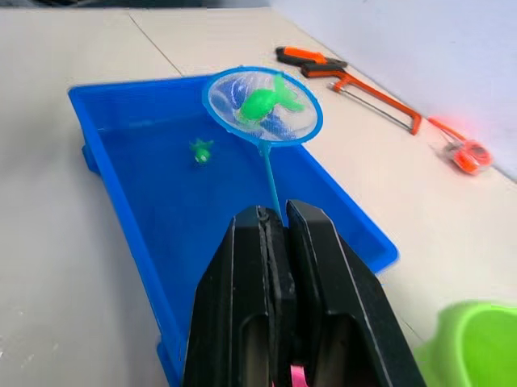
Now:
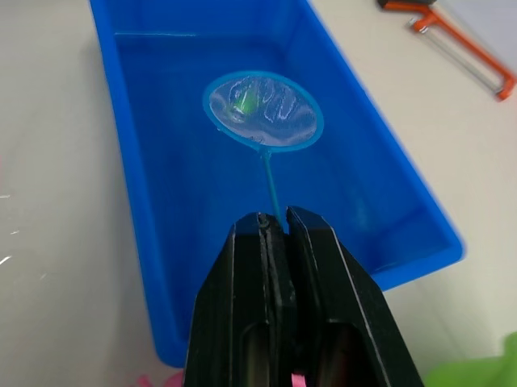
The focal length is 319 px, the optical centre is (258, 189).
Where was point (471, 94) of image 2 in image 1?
[390, 134]
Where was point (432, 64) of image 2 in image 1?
[354, 114]
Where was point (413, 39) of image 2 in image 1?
[335, 97]
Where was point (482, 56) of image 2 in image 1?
[392, 103]
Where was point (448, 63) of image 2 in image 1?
[367, 112]
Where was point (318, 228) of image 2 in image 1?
on the gripper
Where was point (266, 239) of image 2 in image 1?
on the gripper
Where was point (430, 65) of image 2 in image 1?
[353, 116]
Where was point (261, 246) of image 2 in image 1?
on the gripper
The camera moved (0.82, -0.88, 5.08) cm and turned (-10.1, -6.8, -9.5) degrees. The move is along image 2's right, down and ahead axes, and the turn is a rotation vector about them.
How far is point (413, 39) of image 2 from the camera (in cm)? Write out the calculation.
Match in image 1: (335, 97)
Lens distortion: small
Without the rotation = (335, 97) rotated by (10.1, 6.8, 9.5) degrees = (404, 46)
Parallax in x = 404 - 413 = -9 px, too small to triangulate
Depth ≈ 49.7 cm
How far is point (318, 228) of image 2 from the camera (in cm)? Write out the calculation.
Match in image 1: it moves with the camera, so can't triangulate
Depth ≈ 7.4 cm
